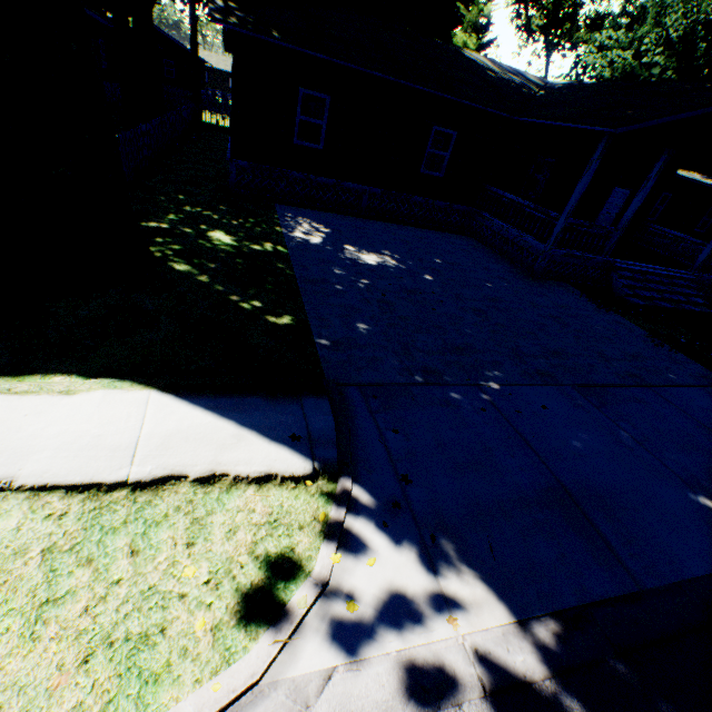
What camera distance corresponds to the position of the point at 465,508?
3.86 m

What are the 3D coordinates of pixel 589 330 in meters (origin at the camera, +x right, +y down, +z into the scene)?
(6.11, -0.66, 9.34)

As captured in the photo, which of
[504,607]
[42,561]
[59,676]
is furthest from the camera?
[504,607]

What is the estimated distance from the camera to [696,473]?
5.23 m

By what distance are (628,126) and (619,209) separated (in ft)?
33.7

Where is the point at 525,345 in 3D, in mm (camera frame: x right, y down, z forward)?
(3686, -230, 7734)

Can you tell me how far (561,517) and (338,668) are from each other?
2903 mm

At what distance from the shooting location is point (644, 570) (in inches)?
148

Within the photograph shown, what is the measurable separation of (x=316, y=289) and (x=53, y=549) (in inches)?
234

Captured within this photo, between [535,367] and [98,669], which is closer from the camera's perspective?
[98,669]

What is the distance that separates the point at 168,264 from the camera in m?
7.12

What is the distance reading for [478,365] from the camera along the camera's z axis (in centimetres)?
657

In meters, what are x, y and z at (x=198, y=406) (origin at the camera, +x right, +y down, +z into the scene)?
(-1.83, 0.59, 4.13)

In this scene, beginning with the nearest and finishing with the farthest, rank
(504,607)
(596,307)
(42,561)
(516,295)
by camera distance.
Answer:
(42,561)
(504,607)
(516,295)
(596,307)

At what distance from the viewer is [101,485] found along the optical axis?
314 cm

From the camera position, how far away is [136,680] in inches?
87.1

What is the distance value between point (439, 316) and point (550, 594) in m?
5.60

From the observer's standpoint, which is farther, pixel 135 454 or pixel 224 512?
pixel 135 454

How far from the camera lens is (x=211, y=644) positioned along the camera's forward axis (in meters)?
2.43

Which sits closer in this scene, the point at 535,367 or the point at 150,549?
the point at 150,549

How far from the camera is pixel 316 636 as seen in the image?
266cm

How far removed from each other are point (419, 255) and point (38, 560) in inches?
436

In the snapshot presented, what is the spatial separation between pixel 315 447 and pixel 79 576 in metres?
2.19
